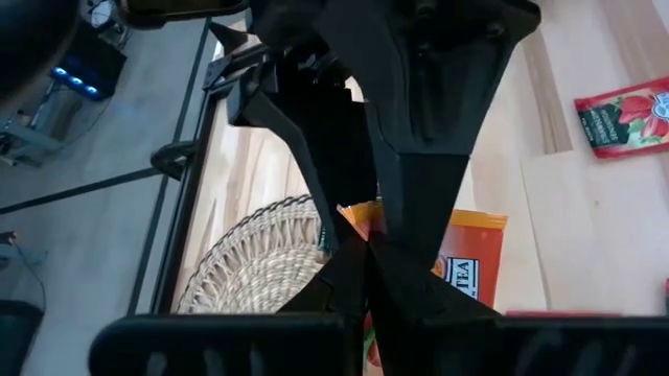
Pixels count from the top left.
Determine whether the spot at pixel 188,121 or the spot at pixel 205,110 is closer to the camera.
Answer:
Pretty sure it's the spot at pixel 205,110.
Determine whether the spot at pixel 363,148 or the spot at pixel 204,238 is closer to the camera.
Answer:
Pretty sure it's the spot at pixel 363,148.
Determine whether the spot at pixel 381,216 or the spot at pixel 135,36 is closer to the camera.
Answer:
Pretty sure it's the spot at pixel 381,216.
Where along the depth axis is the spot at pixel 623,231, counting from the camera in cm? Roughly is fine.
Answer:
The depth is 26 cm.
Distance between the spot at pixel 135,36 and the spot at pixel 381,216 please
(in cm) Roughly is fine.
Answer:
Estimated: 399 cm.
